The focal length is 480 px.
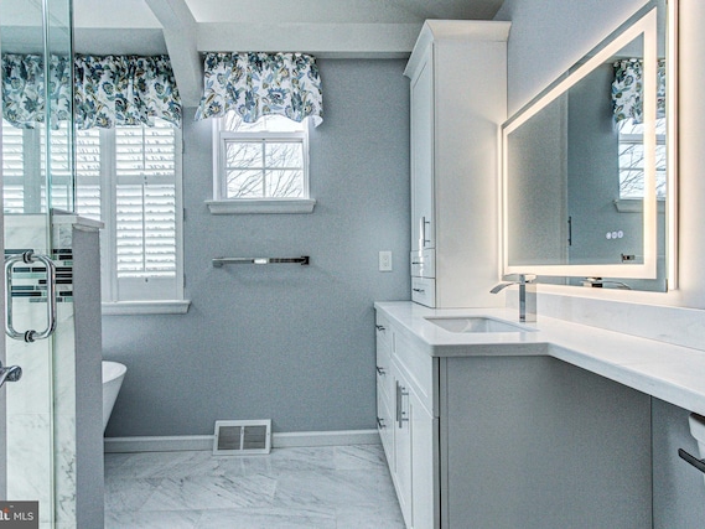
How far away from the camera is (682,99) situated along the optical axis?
3.96ft

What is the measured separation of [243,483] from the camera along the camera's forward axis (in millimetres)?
2366

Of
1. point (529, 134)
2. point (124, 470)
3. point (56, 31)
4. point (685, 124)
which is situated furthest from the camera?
point (124, 470)

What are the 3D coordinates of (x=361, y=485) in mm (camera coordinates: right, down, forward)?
(42, 1063, 2336)

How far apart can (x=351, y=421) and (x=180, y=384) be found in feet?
3.32

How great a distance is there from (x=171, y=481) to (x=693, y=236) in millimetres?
2409

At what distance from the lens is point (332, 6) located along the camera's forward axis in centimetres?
284

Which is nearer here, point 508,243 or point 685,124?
point 685,124

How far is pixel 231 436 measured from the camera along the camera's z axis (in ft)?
9.03

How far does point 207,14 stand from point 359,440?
2.63 metres

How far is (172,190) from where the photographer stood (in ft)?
9.08

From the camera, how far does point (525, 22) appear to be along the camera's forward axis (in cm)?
217

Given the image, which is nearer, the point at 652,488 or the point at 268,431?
the point at 652,488

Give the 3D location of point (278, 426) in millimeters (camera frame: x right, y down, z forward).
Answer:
(-433, 945, 2818)

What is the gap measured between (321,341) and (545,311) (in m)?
1.33

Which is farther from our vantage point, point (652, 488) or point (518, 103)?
point (518, 103)

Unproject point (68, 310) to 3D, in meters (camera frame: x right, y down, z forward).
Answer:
(-0.91, 0.15, 1.54)

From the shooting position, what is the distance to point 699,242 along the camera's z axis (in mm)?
1168

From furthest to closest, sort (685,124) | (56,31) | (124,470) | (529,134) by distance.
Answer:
(124,470)
(529,134)
(56,31)
(685,124)

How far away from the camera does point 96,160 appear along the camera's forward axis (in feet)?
9.06

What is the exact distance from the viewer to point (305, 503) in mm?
2176

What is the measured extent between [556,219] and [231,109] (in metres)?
1.81

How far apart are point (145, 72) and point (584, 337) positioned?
257 cm
